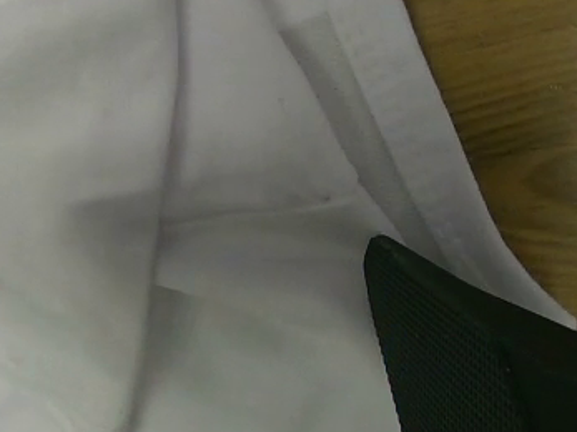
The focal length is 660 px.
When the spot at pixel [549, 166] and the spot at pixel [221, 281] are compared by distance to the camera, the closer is the spot at pixel [549, 166].
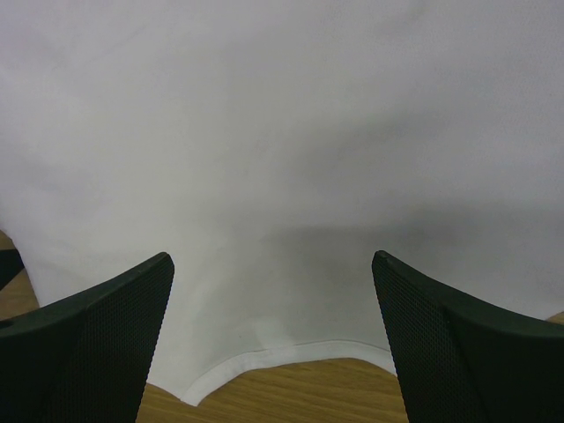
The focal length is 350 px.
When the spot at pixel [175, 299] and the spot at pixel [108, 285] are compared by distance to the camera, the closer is the spot at pixel [108, 285].
